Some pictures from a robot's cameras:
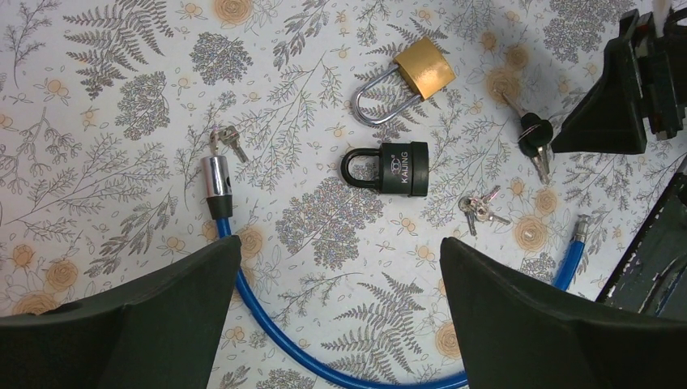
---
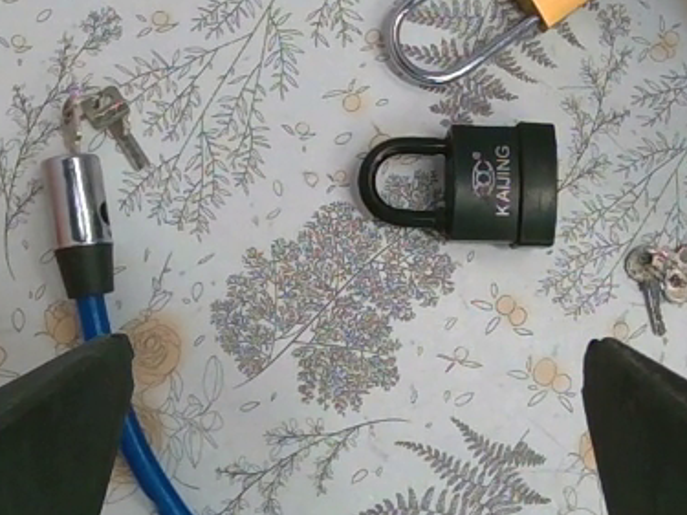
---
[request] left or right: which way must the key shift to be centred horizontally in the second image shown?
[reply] right
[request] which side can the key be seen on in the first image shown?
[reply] left
